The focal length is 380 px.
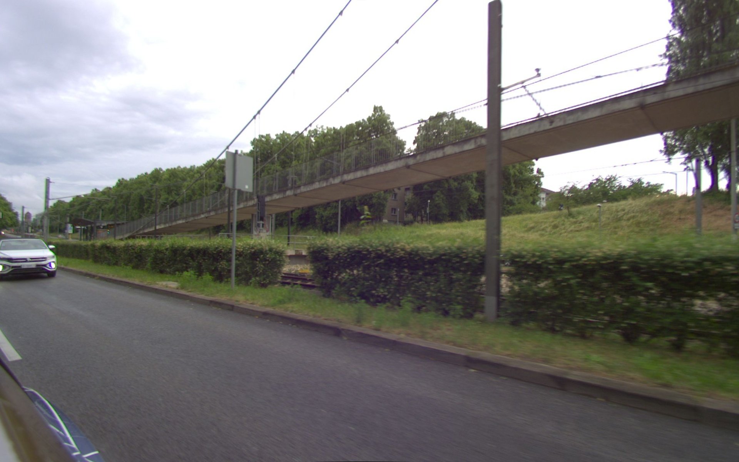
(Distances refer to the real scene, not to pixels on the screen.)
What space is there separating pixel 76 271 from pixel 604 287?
18.6 metres

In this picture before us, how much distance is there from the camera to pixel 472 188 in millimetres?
60702

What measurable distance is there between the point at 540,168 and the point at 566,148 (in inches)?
2804

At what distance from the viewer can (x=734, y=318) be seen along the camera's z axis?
460cm

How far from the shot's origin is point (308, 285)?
12558 millimetres

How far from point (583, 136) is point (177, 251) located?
14.4 metres

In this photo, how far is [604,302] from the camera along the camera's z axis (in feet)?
17.8

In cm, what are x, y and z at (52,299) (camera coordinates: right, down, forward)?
(-718, 157, 886)

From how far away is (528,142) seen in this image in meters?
12.5

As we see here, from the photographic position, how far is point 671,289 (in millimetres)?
5209

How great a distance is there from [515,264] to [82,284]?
40.4 ft

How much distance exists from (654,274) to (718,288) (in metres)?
0.62

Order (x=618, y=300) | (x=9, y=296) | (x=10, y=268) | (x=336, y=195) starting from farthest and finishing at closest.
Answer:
(x=336, y=195), (x=10, y=268), (x=9, y=296), (x=618, y=300)

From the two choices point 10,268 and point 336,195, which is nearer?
point 10,268

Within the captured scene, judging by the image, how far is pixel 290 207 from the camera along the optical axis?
25357mm

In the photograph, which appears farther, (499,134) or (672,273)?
(499,134)

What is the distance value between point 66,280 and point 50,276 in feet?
7.58

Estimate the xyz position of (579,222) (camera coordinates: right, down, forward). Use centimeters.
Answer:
(2152, -72, 3839)

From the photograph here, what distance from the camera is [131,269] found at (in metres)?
15.0

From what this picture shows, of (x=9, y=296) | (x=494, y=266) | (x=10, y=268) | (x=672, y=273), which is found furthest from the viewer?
(x=10, y=268)

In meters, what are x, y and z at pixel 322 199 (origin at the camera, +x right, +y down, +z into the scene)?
(-2.42, -1.72, 22.58)

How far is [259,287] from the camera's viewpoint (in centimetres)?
1032

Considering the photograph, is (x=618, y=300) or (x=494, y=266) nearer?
(x=618, y=300)
